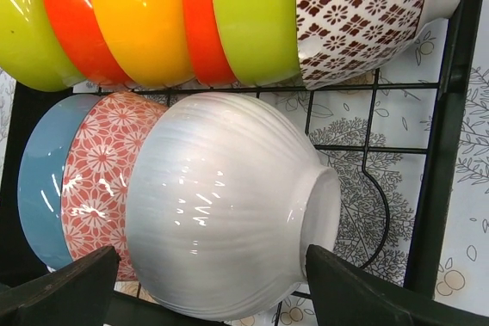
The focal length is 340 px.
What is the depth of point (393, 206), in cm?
20.7
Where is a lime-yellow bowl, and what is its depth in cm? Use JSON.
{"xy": [13, 30], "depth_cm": 20.9}
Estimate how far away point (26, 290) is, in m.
0.093
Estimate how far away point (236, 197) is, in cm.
12.8
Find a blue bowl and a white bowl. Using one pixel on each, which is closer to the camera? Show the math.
Blue bowl: pixel (47, 146), depth ≈ 16.9 cm
White bowl: pixel (232, 195), depth ≈ 12.7 cm
Depths: 12.7 < 16.9
Answer: white bowl
